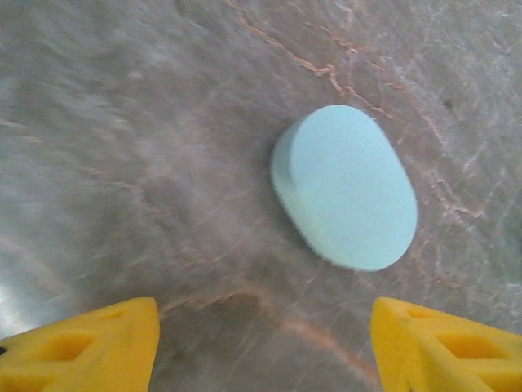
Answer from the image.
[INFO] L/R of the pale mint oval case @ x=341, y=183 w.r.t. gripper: right
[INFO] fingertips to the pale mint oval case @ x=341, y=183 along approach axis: 1 in
